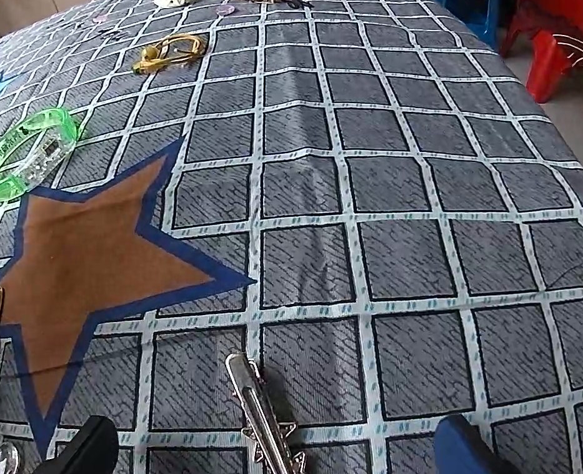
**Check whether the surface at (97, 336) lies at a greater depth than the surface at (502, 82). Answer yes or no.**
No.

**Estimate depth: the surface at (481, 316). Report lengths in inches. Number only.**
5.1

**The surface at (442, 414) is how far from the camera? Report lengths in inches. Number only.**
4.3

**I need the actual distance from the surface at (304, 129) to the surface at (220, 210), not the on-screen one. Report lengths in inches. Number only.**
2.6

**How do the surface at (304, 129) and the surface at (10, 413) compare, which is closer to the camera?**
surface at (10, 413)

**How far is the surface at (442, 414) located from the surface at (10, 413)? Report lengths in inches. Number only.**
6.6

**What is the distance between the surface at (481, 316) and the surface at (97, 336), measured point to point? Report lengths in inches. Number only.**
5.8

